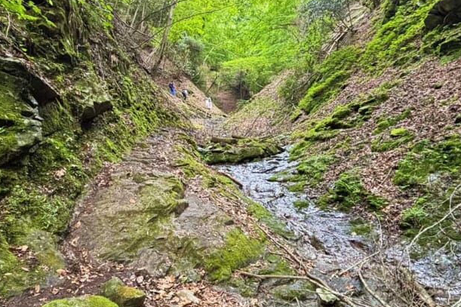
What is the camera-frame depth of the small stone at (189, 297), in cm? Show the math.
Opposite edges: (182, 289), (197, 304)
Physical size across the line of sight ≈ 28.6 cm
Apparent size = √((197 - 182)² + (304 - 289)²) = 21 px
Focal length ≈ 300 px
Distance = focal length × physical size / apparent size = 300 × 28.6 / 21 = 408.6 cm
